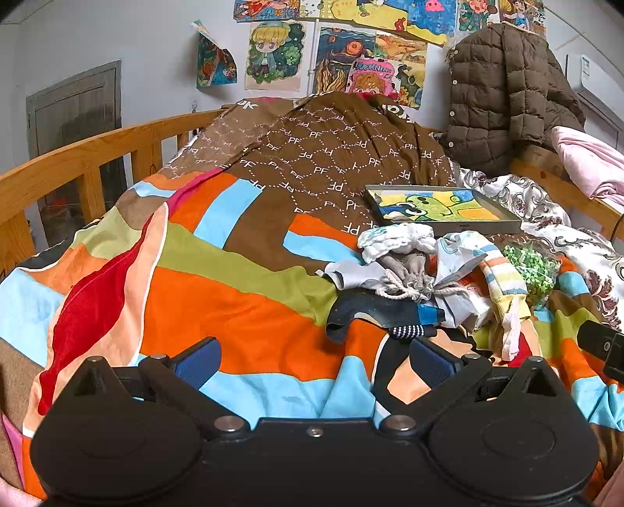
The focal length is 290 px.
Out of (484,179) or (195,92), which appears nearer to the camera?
(484,179)

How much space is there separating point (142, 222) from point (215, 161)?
0.263 meters

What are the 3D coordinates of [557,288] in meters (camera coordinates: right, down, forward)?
(0.466, 0.038, 0.418)

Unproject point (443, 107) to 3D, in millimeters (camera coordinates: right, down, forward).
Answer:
(643, -814, 1202)

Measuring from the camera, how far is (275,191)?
0.537 metres

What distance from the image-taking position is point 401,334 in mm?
288

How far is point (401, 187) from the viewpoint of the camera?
774 millimetres

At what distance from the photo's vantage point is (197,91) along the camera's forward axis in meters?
1.155

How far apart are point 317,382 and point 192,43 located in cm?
155.3

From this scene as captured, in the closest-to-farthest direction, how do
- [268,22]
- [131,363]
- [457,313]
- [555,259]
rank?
[131,363] < [457,313] < [555,259] < [268,22]

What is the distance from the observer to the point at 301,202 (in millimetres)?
571

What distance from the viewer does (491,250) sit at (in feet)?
1.189

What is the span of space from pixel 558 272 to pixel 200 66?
61.61 inches

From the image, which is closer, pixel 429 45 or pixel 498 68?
pixel 498 68

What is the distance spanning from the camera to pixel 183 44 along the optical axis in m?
1.009

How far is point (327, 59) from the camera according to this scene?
1093 mm

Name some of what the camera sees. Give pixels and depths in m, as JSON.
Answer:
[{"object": "wooden bed rail", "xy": [90, 155], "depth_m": 0.356}, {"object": "striped quilt", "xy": [242, 296], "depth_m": 0.284}]

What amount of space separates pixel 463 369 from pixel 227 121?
3.545ft
